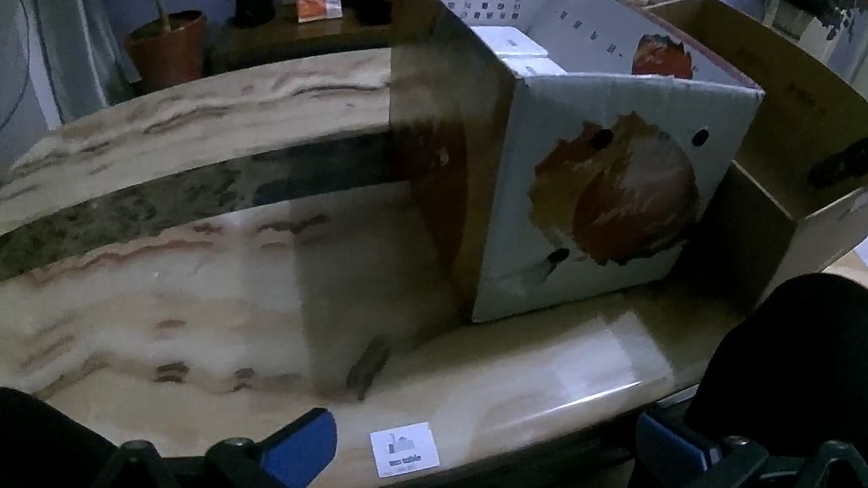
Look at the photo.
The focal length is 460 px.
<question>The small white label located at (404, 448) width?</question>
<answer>44 millimeters</answer>
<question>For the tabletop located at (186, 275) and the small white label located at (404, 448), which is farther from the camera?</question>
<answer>the tabletop</answer>
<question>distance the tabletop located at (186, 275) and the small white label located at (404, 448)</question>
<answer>262 millimeters</answer>
